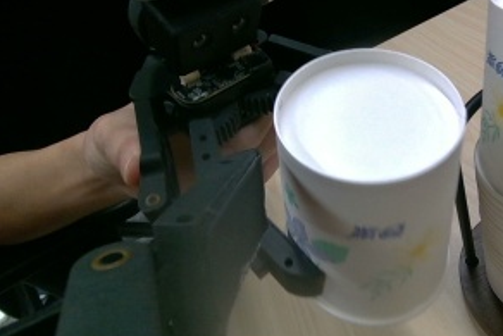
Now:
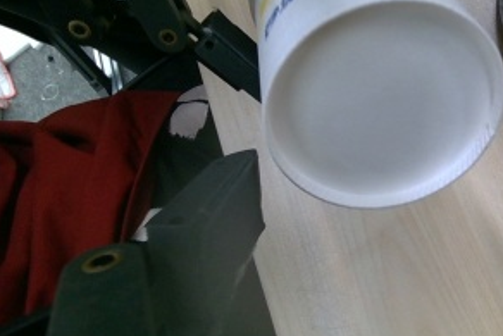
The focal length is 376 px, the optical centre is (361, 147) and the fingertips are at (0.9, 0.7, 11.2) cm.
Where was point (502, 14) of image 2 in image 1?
[466, 293]
